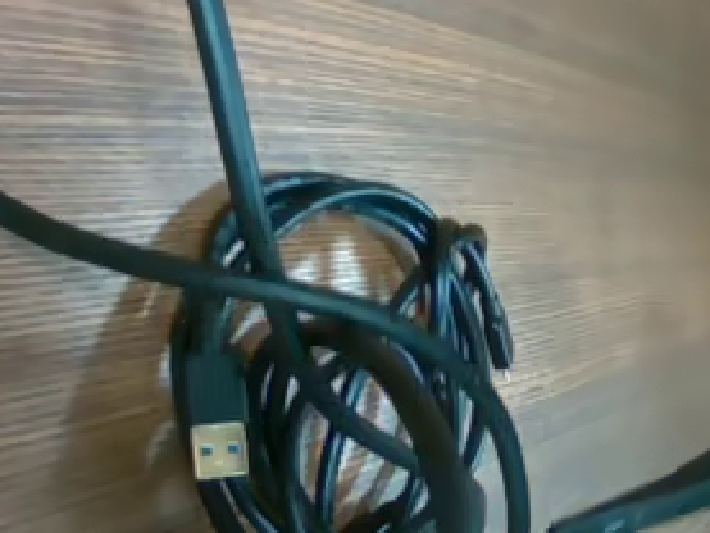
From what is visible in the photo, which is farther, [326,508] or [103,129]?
[326,508]

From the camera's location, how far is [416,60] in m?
0.300

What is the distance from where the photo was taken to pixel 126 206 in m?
0.212

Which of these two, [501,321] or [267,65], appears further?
[501,321]

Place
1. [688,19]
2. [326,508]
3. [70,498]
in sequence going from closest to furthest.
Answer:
[70,498]
[326,508]
[688,19]

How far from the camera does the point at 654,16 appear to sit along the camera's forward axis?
0.467m

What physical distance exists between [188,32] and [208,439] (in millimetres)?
105

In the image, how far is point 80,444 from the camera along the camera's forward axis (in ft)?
0.652

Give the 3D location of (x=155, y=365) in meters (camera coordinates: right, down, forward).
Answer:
(-0.049, 0.025, 0.214)

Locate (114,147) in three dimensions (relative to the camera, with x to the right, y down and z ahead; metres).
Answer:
(-0.056, -0.028, 0.211)

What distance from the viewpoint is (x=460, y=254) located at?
0.286 meters

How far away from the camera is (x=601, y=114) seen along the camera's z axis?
0.407 m

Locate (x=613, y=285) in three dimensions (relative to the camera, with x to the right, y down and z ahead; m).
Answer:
(0.132, 0.010, 0.412)

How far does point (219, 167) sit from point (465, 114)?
122mm

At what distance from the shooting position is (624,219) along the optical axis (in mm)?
423

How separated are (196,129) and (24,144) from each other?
0.047m

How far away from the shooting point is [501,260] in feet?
1.098

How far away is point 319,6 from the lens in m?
0.265

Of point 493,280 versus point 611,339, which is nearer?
point 493,280

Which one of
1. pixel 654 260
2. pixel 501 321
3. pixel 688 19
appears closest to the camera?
pixel 501 321

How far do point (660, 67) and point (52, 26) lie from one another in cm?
36.4

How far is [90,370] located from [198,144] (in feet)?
0.215

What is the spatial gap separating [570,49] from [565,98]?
2.5 centimetres
